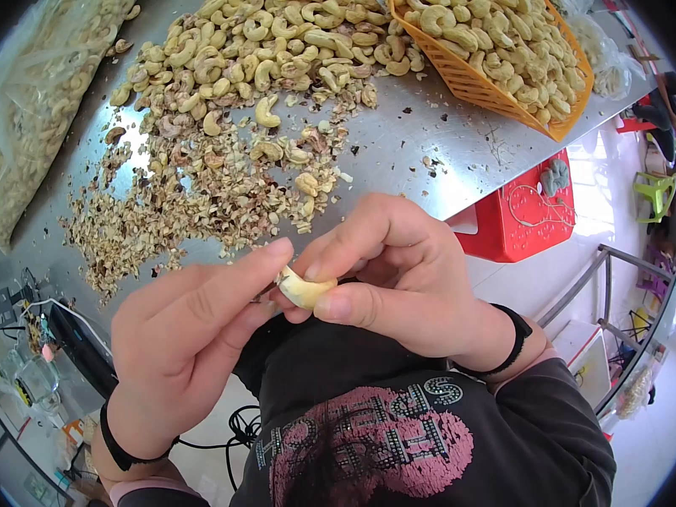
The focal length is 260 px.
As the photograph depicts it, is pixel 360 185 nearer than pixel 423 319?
No

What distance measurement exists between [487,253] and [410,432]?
0.460 meters

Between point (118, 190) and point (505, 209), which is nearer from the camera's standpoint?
point (118, 190)

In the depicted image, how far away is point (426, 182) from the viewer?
0.666ft

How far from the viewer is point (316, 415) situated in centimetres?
19.9

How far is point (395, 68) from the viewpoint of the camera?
0.168 m

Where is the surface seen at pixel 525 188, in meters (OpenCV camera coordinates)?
(0.383, -0.138, 0.420)

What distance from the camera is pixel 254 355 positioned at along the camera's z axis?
1.250 ft

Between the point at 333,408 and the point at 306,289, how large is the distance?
0.531ft

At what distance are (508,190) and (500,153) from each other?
0.289 m

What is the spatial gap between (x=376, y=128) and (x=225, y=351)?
18.8cm

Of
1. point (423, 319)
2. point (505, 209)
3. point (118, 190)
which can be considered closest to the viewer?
point (423, 319)

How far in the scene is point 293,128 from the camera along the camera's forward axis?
0.614 feet

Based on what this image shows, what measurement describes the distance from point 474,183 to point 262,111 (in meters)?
0.189

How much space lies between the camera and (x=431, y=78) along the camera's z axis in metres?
0.180

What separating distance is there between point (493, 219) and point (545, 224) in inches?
5.95

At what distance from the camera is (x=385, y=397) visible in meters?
0.202

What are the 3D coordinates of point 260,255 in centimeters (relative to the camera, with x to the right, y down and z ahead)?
(-2.9, 0.1, 9.4)

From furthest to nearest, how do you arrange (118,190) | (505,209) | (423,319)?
(505,209) → (118,190) → (423,319)

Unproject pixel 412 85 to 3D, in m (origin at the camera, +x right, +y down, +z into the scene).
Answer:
(0.065, -0.144, 0.183)

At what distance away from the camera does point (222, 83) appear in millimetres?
154

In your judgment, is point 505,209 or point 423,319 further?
point 505,209

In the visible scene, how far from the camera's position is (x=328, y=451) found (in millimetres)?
164
